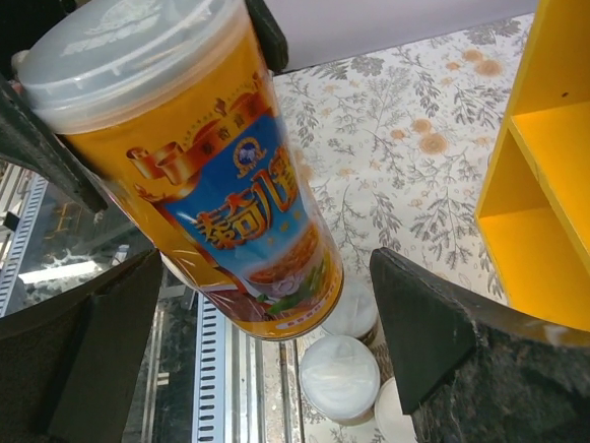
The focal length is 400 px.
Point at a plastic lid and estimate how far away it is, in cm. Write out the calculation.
Pixel: (338, 372)
Edges: (300, 377), (379, 377)
Size in the image = 379 − 300 = 79 px
True size ≈ 7.4 cm
Distance from the camera = focal length × true size / size in the image = 400 × 7.4 / 79 = 37.5 cm
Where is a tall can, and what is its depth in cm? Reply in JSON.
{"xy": [150, 79], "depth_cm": 8.6}
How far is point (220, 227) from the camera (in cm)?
11.6
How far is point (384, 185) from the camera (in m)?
0.574
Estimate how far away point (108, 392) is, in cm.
10.0
